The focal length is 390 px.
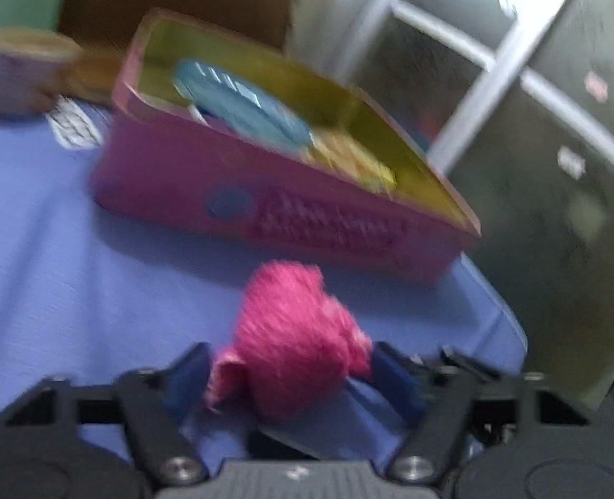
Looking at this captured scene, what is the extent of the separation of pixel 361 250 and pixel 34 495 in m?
0.254

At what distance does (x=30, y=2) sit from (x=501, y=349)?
0.542m

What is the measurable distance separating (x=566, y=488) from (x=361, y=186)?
207mm

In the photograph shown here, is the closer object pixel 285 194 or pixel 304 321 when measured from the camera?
pixel 304 321

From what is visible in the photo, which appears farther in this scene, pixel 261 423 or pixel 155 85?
pixel 155 85

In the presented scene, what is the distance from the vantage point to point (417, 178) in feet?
1.329

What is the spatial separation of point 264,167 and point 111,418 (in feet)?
0.511

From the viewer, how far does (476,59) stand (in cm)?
52.1

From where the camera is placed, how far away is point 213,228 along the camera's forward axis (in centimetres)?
23.0

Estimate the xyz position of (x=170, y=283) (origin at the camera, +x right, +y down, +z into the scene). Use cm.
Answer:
(-6.8, 1.7, 18.9)

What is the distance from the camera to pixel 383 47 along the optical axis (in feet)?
2.041

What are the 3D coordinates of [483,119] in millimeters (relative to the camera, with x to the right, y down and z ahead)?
(252, -186, 503)

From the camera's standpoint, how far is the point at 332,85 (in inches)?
19.71

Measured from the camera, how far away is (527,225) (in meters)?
0.496

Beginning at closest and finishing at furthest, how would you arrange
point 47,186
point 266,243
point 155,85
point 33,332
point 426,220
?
point 33,332 → point 47,186 → point 266,243 → point 426,220 → point 155,85

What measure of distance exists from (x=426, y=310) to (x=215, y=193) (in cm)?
19.2

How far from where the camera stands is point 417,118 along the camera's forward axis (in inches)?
23.90

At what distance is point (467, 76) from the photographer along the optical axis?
53.8cm

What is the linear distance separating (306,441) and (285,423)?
0.50 inches

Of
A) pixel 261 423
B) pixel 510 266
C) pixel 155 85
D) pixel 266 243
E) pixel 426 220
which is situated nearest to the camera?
pixel 261 423

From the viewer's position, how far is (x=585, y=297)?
0.450 m

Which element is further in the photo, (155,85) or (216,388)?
(155,85)

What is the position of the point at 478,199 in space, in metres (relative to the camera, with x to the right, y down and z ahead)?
(0.251, -0.075, 0.536)
